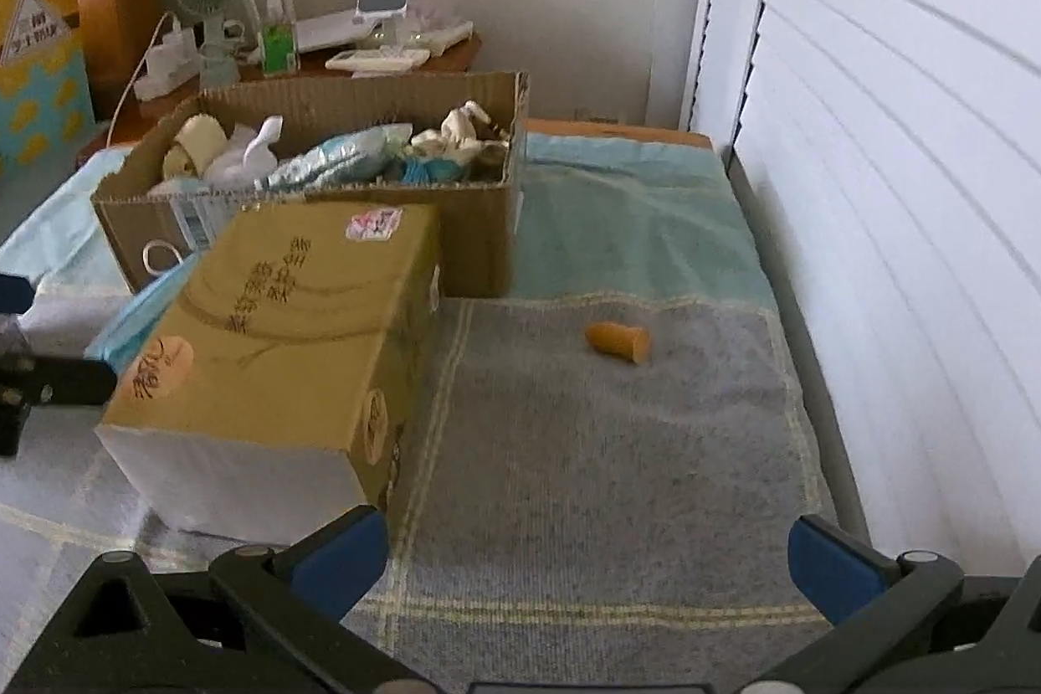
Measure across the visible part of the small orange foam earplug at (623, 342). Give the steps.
Actual span: about 2.8 cm
Opposite edges: (585, 336), (650, 347)
Span in pixels = sqrt((650 - 585)^2 + (347 - 336)^2) = 66 px
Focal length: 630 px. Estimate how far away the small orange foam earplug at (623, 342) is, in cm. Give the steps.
Depth = focal length * actual span / span in pixels = 630 * 2.8 / 66 = 26.7 cm
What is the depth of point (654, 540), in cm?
20.6
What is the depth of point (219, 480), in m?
0.167
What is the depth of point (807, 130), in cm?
31.5
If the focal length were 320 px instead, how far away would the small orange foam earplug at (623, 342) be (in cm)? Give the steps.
Depth = focal length * actual span / span in pixels = 320 * 2.8 / 66 = 13.6 cm
